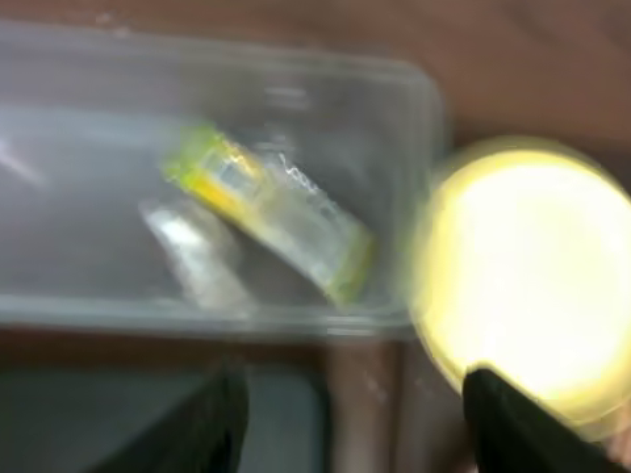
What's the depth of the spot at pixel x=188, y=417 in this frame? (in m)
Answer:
0.074
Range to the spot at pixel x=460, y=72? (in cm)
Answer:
32.0
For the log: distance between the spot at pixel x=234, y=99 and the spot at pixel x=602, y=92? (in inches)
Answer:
11.3
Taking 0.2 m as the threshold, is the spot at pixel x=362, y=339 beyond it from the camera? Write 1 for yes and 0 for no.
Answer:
1
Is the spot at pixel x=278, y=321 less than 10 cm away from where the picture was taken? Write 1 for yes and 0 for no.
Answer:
0
